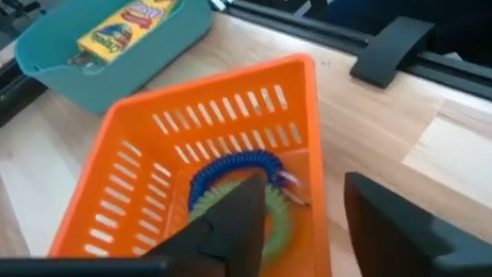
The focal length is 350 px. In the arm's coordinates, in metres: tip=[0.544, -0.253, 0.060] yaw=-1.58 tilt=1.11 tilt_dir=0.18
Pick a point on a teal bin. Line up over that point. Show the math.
Teal bin: pixel (94, 75)
Where the gripper would land: (314, 194)
Error right in the image ≈ -0.161 m
Error up in the image ≈ 0.140 m
Image right, in the arm's axes = (cos(yaw), sin(yaw)) = (cos(-1.58), sin(-1.58)) = (-0.009, -1.000)
Image up, in the arm's axes = (-sin(yaw), cos(yaw)) = (1.000, -0.009)
Move = error right · image right + error up · image up = -0.161 · (-0.009, -1.000) + 0.140 · (1.000, -0.009) = (0.141, 0.160) m
Target = tip + move = (0.544, -0.253) + (0.141, 0.160) = (0.685, -0.093) m
Distance to move = √(0.141² + 0.160²) = 0.213 m
Lined up before moving (within 0.02 m)? 0.213 ≥ 0.02, so no
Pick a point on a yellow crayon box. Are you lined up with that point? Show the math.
Yellow crayon box: pixel (131, 18)
Where the gripper would land: (314, 194)
Error right in the image ≈ -0.152 m
Error up in the image ≈ 0.212 m
Image right, in the arm's axes = (cos(yaw), sin(yaw)) = (cos(-1.58), sin(-1.58)) = (-0.009, -1.000)
Image up, in the arm's axes = (-sin(yaw), cos(yaw)) = (1.000, -0.009)
Move = error right · image right + error up · image up = -0.152 · (-0.009, -1.000) + 0.212 · (1.000, -0.009) = (0.213, 0.150) m
Target = tip + move = (0.544, -0.253) + (0.213, 0.150) = (0.757, -0.103) m
Distance to move = √(0.213² + 0.150²) = 0.261 m
Lined up (within 0.02 m)? 0.261 ≥ 0.02, so no
